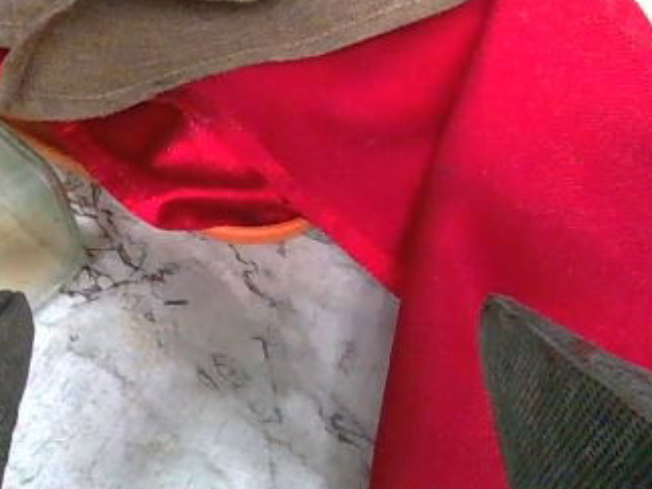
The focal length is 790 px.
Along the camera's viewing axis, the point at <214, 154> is 23.8 cm out.
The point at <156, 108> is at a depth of 24.8 cm.
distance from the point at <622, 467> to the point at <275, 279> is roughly 16.5 cm
